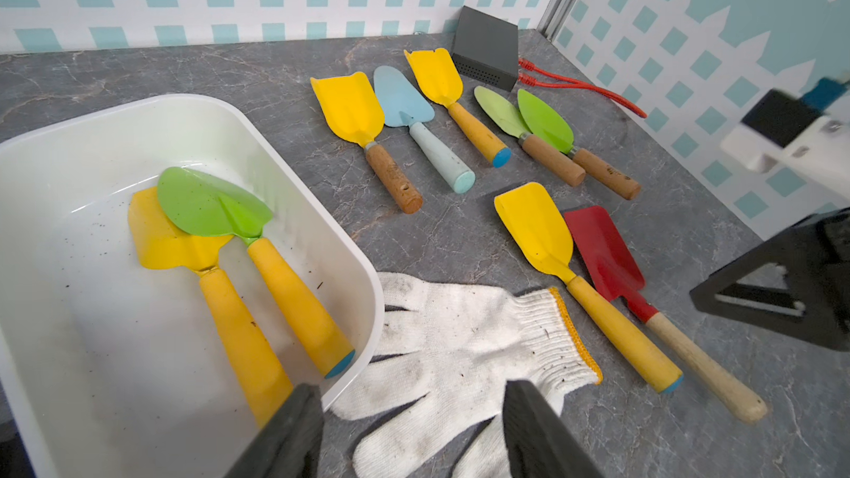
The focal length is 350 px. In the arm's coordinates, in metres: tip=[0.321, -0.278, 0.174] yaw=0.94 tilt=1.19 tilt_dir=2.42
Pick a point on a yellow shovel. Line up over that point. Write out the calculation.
Yellow shovel: at (225, 303)
Spot straight below the gripper: (348, 473)
Offset right in the image ≈ -0.091 m
Offset up in the image ≈ 0.080 m
Image right, in the arm's axes = (cos(yaw), sin(yaw)) = (cos(0.94), sin(0.94)) = (0.590, 0.808)
Image up, in the arm's axes = (-sin(yaw), cos(yaw)) = (-0.808, 0.590)
Move = offset right · image right + offset up · image up = -0.091 · (0.590, 0.808) + 0.080 · (-0.808, 0.590) = (-0.118, -0.026) m
Target = tip + move = (0.321, -0.278) + (-0.118, -0.026) = (0.203, -0.304) m
Distance to move = √((-0.118)² + (-0.026)²) = 0.121 m
Lined up before the move (within 0.02 m)? 0.121 ≥ 0.02, so no
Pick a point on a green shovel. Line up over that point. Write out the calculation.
Green shovel: at (212, 204)
Spot straight below the gripper: (348, 473)
Offset right in the image ≈ -0.119 m
Offset up in the image ≈ 0.148 m
Image right, in the arm's axes = (cos(yaw), sin(yaw)) = (cos(0.94), sin(0.94)) = (0.590, 0.808)
Image up, in the arm's axes = (-sin(yaw), cos(yaw)) = (-0.808, 0.590)
Move = offset right · image right + offset up · image up = -0.119 · (0.590, 0.808) + 0.148 · (-0.808, 0.590) = (-0.190, -0.009) m
Target = tip + move = (0.321, -0.278) + (-0.190, -0.009) = (0.131, -0.287) m
Distance to move = √((-0.190)² + (-0.009)²) = 0.190 m
Lined up before the move (within 0.02 m)? 0.190 ≥ 0.02, so no
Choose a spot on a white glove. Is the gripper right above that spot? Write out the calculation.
White glove: at (455, 336)
Spot straight below the gripper: (348, 473)
Offset right in the image ≈ 0.075 m
Offset up in the image ≈ 0.084 m
Image right, in the arm's axes = (cos(yaw), sin(yaw)) = (cos(0.94), sin(0.94)) = (0.590, 0.808)
Image up, in the arm's axes = (-sin(yaw), cos(yaw)) = (-0.808, 0.590)
Move = offset right · image right + offset up · image up = 0.075 · (0.590, 0.808) + 0.084 · (-0.808, 0.590) = (-0.024, 0.110) m
Target = tip + move = (0.321, -0.278) + (-0.024, 0.110) = (0.297, -0.168) m
Distance to move = √((-0.024)² + 0.110²) = 0.113 m
Lined up (within 0.02 m)? 0.113 ≥ 0.02, so no
